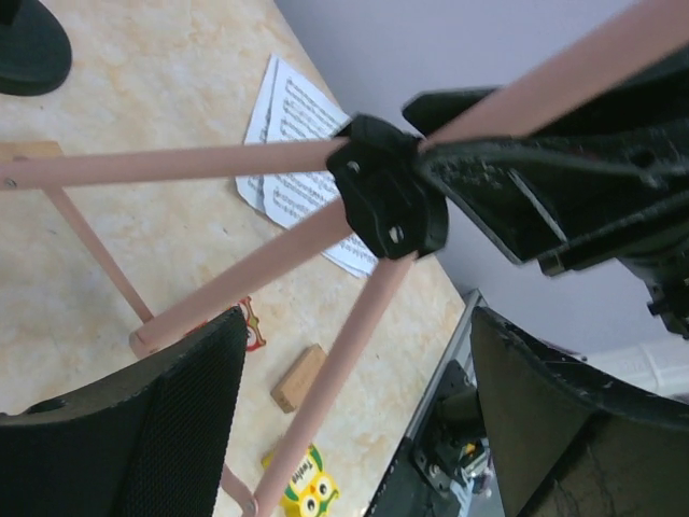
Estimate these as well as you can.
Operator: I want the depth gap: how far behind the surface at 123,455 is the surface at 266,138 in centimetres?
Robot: about 50.6 centimetres
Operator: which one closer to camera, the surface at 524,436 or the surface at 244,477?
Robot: the surface at 524,436
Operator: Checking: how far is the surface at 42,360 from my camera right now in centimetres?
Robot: about 30.6 centimetres
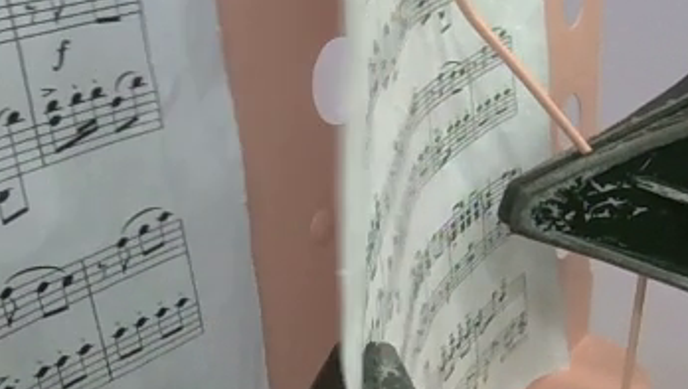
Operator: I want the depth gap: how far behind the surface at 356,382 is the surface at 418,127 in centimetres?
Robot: about 8.6 centimetres
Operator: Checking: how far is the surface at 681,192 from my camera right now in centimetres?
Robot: about 23.5 centimetres
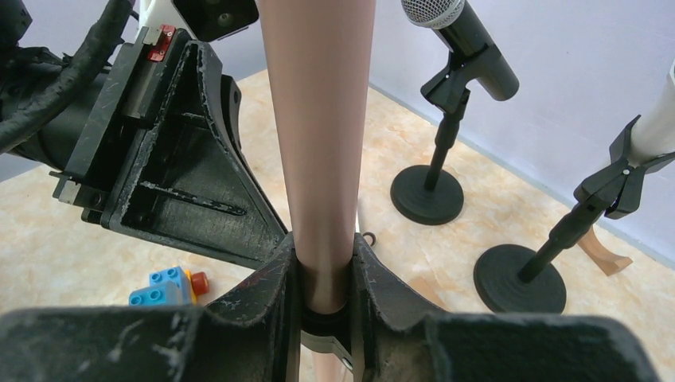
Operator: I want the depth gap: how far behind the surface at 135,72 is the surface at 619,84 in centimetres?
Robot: about 28.0 centimetres
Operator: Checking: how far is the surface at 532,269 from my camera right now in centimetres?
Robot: about 40.1 centimetres
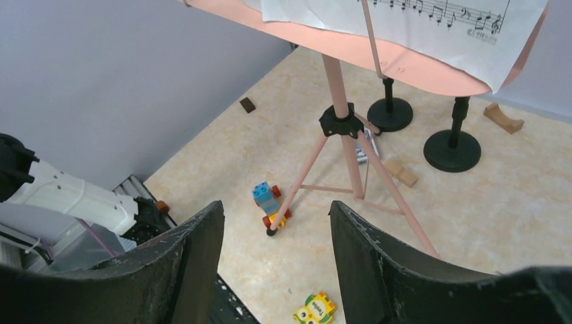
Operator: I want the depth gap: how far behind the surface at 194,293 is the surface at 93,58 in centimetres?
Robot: about 60.8 centimetres
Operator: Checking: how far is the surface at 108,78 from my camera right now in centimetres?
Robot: about 74.6 centimetres
